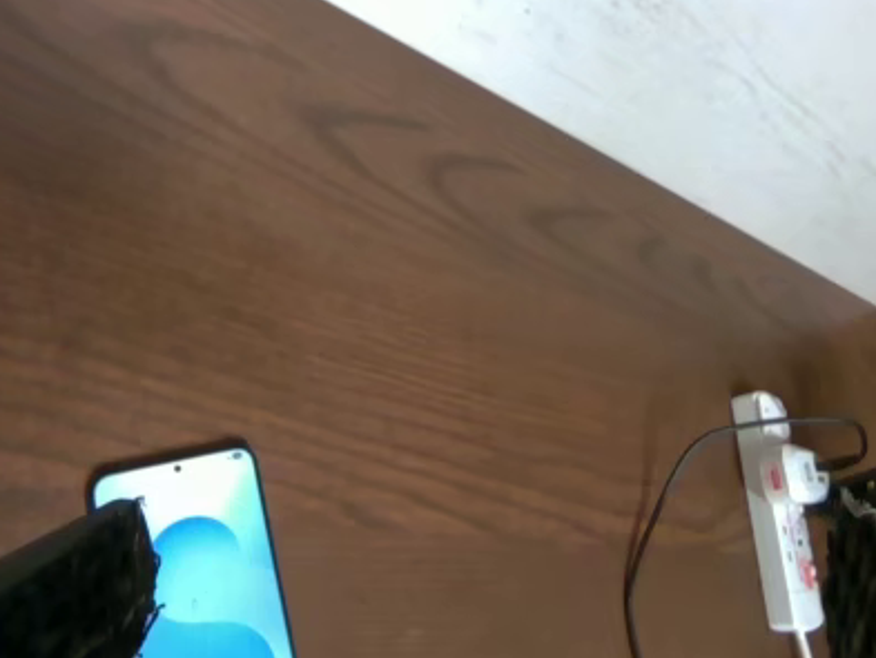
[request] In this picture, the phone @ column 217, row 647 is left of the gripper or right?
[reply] Left
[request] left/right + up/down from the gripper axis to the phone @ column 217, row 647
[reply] Left by 12.5 cm and down by 20.6 cm
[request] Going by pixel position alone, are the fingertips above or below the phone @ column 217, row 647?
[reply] Above
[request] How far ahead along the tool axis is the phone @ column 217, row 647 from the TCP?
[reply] Approximately 14.3 cm
